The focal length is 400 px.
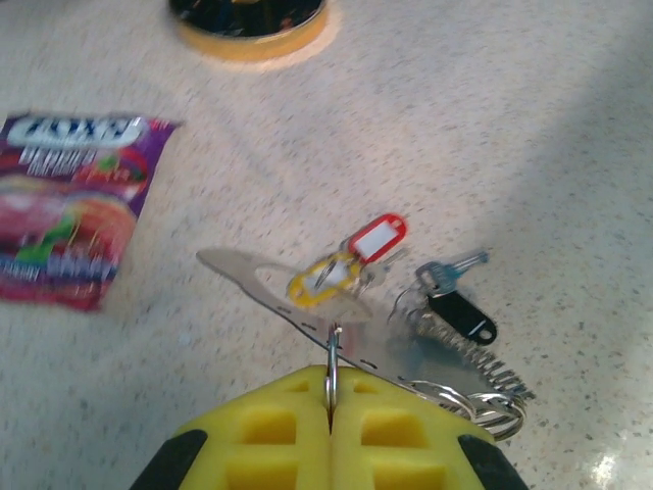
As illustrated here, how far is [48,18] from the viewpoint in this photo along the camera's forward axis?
0.40 meters

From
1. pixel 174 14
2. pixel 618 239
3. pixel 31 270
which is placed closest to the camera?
pixel 31 270

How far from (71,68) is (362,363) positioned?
0.37m

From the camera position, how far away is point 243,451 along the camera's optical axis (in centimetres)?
6.0

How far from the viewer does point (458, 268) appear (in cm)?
26.5

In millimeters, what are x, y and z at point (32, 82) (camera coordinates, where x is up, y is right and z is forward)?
(145, -263, 352)

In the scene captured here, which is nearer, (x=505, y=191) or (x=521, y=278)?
(x=521, y=278)

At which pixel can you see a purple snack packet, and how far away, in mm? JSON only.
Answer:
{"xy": [71, 204], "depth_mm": 252}

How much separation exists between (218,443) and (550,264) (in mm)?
265

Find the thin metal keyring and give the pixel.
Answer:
[333,347]

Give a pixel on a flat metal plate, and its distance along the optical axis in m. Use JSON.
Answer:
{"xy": [245, 281], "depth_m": 0.261}

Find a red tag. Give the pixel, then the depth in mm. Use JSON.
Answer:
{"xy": [375, 238], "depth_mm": 273}

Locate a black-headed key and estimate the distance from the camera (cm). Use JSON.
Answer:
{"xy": [461, 314], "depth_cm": 24.7}

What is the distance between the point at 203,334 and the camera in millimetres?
244

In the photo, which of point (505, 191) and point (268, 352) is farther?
point (505, 191)

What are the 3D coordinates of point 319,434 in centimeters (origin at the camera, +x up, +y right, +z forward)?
(-3.1, -0.1, 6.5)

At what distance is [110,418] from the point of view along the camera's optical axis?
0.726 ft

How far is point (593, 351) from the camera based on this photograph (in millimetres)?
238

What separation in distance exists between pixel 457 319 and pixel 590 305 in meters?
0.09

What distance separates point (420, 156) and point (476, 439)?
0.27 meters

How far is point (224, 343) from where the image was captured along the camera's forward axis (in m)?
0.24

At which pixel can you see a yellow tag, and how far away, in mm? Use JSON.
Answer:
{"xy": [321, 281], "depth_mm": 260}

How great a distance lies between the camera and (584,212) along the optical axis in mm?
286
